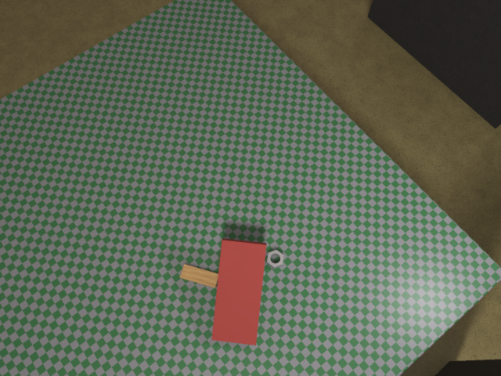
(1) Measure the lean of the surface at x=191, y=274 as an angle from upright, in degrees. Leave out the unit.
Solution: 90
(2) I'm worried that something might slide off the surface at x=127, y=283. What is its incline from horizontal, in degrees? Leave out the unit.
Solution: 0
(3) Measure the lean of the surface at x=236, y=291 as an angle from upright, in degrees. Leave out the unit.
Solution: 66
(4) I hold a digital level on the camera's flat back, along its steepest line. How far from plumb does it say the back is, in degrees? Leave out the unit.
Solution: 68
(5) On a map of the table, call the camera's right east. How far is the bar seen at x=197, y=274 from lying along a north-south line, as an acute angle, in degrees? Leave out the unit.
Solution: 73
